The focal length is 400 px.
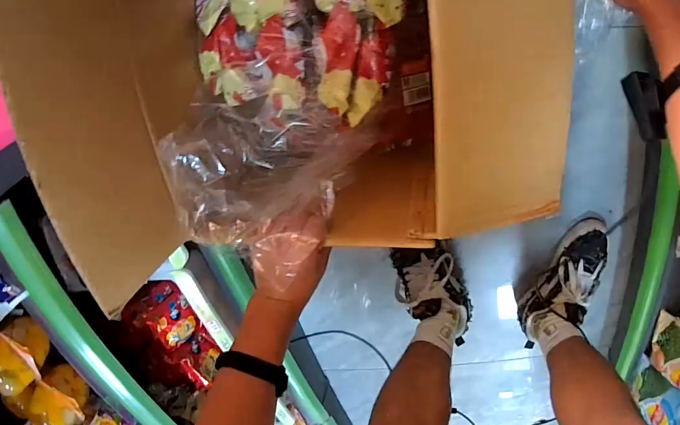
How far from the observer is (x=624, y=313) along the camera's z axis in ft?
2.448

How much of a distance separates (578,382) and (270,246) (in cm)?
44.9

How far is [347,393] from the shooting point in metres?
1.131

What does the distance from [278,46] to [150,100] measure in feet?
0.539

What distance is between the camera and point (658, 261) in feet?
1.704

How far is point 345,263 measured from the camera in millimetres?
1772

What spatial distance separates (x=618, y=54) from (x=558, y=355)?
1.655ft

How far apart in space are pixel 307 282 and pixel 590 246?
54.7 cm

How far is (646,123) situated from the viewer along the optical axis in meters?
0.293

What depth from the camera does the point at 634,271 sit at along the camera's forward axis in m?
0.684

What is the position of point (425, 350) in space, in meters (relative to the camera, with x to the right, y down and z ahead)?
(0.141, 0.228, 0.624)

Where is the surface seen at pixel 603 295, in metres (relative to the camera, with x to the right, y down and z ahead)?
(0.584, 0.178, 0.731)

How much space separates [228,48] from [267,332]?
1.178 ft

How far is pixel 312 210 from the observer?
0.460m

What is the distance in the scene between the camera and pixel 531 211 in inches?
16.64

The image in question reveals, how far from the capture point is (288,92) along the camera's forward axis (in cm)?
47.6

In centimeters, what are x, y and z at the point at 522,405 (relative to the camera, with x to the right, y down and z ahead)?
(54.7, 57.9, 100.9)
